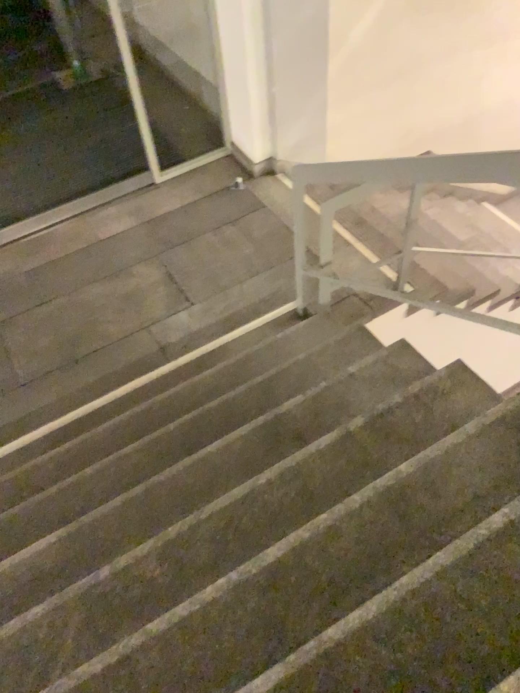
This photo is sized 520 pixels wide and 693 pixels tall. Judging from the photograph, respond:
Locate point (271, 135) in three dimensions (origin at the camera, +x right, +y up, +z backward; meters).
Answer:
(0.09, 1.47, -4.15)

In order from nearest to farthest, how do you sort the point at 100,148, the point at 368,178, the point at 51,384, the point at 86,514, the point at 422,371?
the point at 368,178 < the point at 86,514 < the point at 422,371 < the point at 51,384 < the point at 100,148

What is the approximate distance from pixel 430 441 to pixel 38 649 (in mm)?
1375

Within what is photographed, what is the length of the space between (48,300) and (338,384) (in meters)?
2.17

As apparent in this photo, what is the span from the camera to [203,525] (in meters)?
1.89

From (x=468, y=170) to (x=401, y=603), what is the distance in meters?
1.12

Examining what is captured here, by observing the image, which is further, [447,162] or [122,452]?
[122,452]

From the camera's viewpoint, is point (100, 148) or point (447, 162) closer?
point (447, 162)

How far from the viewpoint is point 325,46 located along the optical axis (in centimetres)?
383

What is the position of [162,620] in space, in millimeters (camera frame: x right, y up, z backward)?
(-254, -742, -1521)

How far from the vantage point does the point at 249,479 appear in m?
2.07

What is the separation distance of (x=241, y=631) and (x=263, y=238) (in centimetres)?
286

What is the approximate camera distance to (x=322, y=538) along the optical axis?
1.62 meters

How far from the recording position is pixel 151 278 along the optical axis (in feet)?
12.4

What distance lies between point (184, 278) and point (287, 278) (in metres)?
0.67

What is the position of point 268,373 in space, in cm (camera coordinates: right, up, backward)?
(4, -16, -273)

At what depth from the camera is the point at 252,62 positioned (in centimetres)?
377

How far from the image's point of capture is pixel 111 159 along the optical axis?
4770 mm

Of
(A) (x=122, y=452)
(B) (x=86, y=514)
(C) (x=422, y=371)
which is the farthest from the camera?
(A) (x=122, y=452)

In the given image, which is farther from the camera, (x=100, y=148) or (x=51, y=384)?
(x=100, y=148)

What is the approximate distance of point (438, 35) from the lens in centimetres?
434

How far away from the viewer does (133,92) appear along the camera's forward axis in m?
3.86

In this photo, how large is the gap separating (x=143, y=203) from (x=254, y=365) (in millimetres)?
2026
